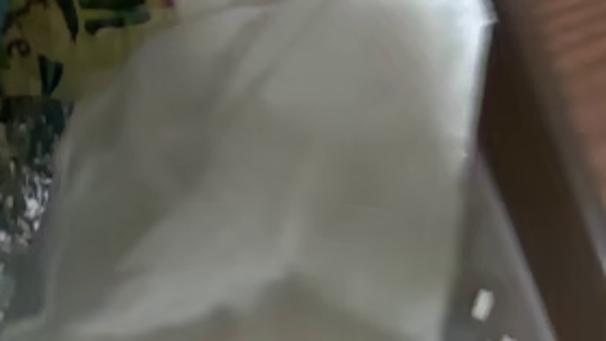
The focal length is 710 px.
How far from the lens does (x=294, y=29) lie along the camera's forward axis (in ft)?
0.36

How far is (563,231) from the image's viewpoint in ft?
0.48

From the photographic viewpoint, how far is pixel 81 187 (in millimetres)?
115

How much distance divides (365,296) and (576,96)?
0.08 m

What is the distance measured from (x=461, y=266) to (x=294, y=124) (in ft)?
0.19

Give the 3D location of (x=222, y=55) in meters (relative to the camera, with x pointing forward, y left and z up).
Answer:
(0.113, 0.012, 0.018)

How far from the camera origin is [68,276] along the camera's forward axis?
4.40 inches

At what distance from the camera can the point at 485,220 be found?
14.9 cm

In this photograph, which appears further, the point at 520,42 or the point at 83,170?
the point at 520,42

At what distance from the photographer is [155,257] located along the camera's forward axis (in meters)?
0.11

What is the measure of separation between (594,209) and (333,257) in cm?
6.8

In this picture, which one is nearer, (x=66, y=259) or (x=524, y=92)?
(x=66, y=259)

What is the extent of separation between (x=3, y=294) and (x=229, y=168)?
0.04 m

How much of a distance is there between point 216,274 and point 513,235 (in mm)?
73

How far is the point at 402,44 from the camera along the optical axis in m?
0.11

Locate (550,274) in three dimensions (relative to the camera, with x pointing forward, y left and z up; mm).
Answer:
(149, -53, -23)

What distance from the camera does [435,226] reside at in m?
0.11

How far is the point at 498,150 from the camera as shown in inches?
5.91

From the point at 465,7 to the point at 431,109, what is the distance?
16 millimetres

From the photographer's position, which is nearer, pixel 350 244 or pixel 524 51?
pixel 350 244

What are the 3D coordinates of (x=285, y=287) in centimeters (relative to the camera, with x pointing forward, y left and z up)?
(10.8, 0.3, -1.8)
